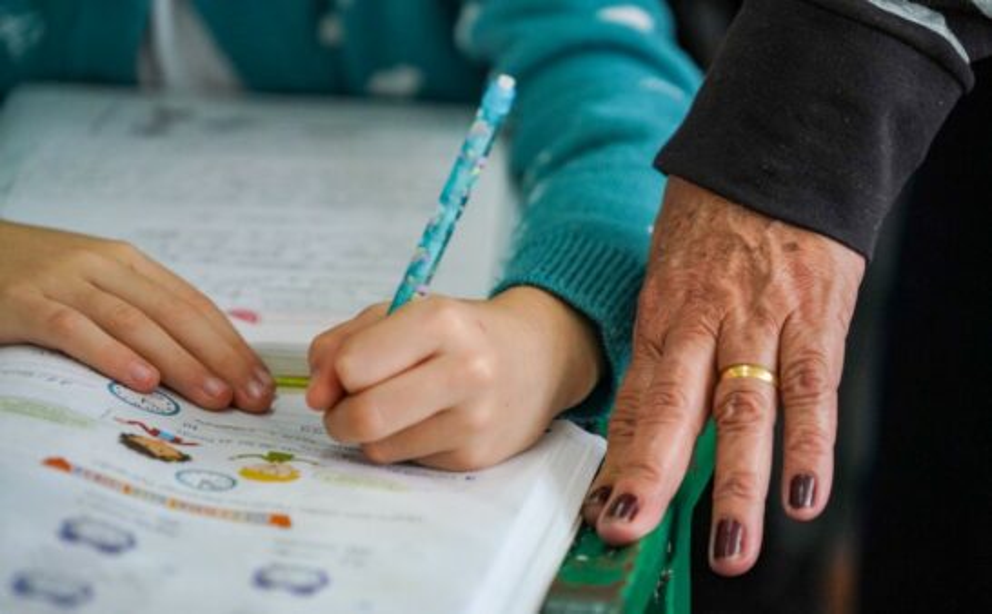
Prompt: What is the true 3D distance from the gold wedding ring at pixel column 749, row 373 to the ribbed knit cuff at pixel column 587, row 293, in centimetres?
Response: 8.0 centimetres.

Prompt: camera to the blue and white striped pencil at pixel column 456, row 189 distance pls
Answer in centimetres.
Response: 75.8 centimetres.

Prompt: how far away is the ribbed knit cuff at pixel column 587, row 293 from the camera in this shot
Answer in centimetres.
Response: 80.0 centimetres.

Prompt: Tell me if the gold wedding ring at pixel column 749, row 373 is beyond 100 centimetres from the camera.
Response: No.

